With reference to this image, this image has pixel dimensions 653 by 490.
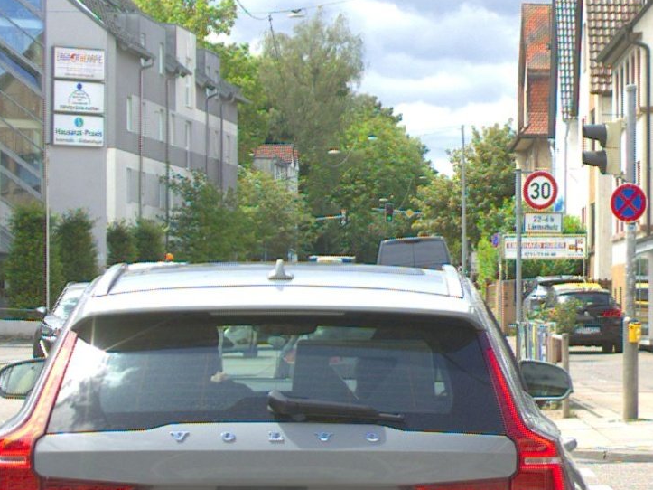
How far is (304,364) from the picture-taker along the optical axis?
8799mm

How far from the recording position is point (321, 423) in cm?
974

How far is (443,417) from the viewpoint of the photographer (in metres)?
9.57

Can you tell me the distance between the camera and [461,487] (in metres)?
7.87
